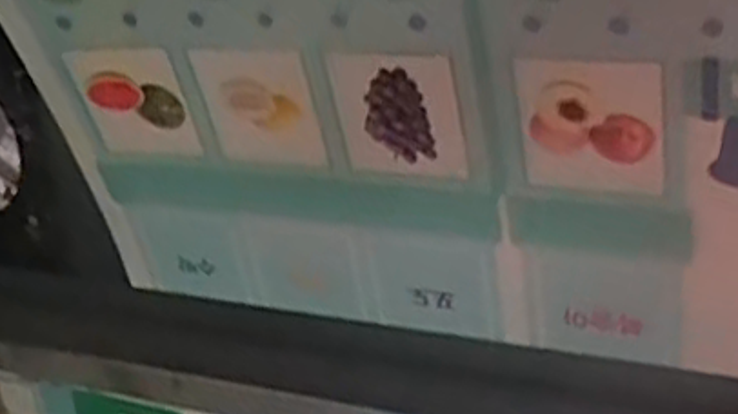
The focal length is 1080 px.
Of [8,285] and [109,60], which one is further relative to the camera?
[8,285]

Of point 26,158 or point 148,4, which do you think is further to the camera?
point 26,158

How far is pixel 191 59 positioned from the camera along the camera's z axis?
20.14 inches

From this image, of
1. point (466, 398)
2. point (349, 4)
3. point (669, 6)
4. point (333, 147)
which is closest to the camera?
point (669, 6)

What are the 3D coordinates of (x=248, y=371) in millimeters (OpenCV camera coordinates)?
(-71, 97, 635)

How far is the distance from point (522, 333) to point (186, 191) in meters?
0.193

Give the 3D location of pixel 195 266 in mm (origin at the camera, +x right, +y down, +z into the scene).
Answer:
(-99, 34, 615)

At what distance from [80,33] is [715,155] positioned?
0.299 meters

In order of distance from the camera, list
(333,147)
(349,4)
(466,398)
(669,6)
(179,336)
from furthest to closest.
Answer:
(179,336), (466,398), (333,147), (349,4), (669,6)

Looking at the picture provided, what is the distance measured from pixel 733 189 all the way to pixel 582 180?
0.205 ft

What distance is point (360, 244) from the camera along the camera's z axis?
0.556m

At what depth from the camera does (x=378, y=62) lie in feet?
1.554

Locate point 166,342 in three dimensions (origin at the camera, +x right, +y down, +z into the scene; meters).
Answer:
(-0.123, 0.082, 0.653)

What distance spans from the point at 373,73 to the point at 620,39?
0.111 m

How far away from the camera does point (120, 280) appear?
2.126ft

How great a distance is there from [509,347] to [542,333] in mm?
22

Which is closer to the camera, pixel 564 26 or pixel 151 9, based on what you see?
pixel 564 26

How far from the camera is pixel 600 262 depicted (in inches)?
19.78

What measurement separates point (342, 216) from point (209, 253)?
0.316 ft

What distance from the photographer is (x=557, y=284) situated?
523 mm

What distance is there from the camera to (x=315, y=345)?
60.8cm

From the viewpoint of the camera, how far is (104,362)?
684 millimetres

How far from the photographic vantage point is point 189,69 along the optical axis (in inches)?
20.37
